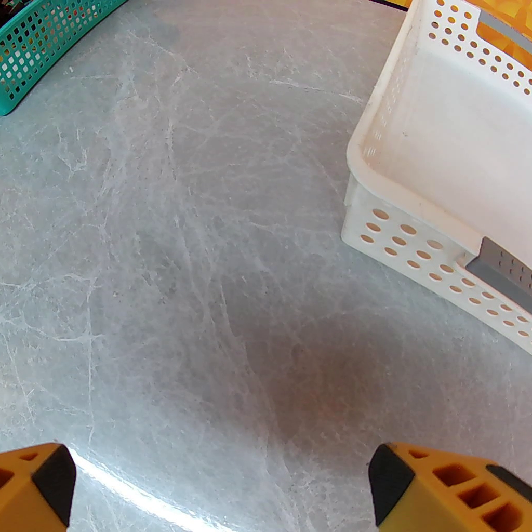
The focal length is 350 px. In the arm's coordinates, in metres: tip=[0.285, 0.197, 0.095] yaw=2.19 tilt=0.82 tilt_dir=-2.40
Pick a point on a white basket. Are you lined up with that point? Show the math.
White basket: at (444, 158)
Spot straight below the gripper: (243, 434)
Offset right in the picture ≈ 0.159 m
Offset up in the picture ≈ 0.170 m
Picture right, in the arm's axes = (cos(yaw), sin(yaw)) = (cos(2.19), sin(2.19)) = (-0.580, 0.814)
Picture up, in the arm's axes = (-sin(yaw), cos(yaw)) = (-0.814, -0.580)
Move = offset right × picture right + offset up × picture up = 0.159 × (-0.580, 0.814) + 0.170 × (-0.814, -0.580) = (-0.231, 0.031) m
Goal = tip + move = (0.285, 0.197) + (-0.231, 0.031) = (0.054, 0.228) m
Distance to move = √((-0.231)² + 0.031²) = 0.233 m
Lined up (within 0.02 m)? 0.233 ≥ 0.02, so no
